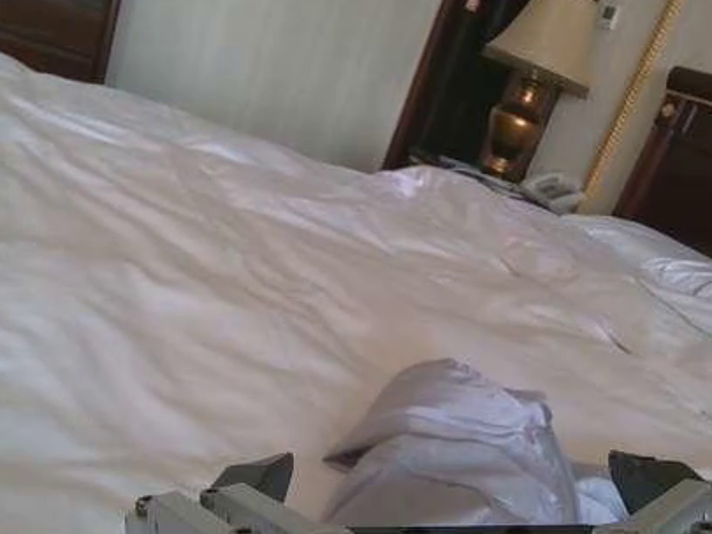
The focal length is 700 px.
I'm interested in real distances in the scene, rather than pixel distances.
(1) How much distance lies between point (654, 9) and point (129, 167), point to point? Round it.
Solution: 2.2 m.
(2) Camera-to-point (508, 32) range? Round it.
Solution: 2.6 m.
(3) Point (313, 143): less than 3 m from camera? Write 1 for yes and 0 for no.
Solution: 0
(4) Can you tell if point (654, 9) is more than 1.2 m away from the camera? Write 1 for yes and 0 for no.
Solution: 1
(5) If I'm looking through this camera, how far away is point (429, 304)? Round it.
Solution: 0.9 m.
